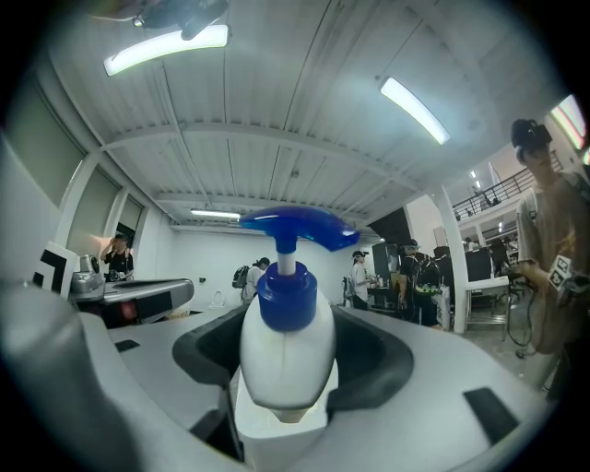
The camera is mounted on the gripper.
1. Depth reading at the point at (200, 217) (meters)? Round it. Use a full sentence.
The z-distance from the camera to the point at (200, 217) is 3.6 metres.
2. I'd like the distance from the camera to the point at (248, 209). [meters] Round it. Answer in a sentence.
The distance between the camera and the point at (248, 209) comes out to 3.4 metres.
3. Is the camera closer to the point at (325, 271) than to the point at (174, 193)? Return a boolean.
false
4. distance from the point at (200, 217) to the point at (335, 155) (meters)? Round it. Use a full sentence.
The distance separating the point at (200, 217) and the point at (335, 155) is roughly 3.8 metres.
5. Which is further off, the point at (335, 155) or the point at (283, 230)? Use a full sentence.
Out of the point at (335, 155) and the point at (283, 230), the one further from the camera is the point at (335, 155).
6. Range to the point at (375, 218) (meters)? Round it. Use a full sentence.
Seen from the camera, the point at (375, 218) lies at a depth of 3.4 metres.
